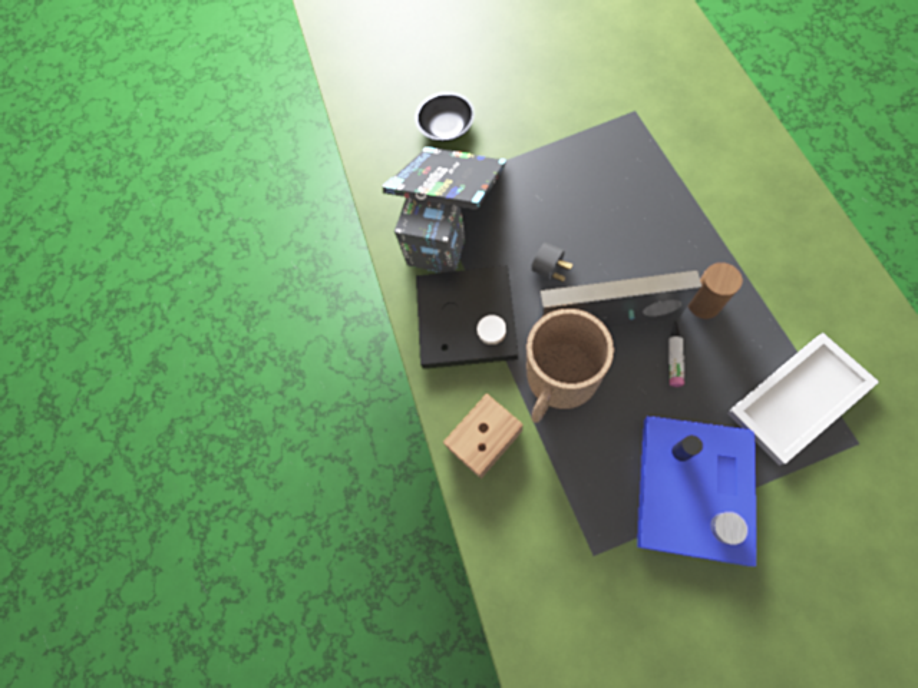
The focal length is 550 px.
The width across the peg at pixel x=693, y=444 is 2.3 centimeters.
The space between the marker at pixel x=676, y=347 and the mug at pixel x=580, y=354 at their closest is 8.6 centimeters.
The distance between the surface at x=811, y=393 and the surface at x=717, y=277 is 18.3 centimeters.
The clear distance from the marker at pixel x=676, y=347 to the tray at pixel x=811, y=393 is 6.1 centimeters.
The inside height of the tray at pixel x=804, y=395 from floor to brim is 0.8 centimeters.
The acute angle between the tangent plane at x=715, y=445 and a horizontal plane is 0 deg.
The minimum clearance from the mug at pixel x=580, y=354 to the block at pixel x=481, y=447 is 1.3 centimeters.
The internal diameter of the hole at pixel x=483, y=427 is 1.4 centimeters.
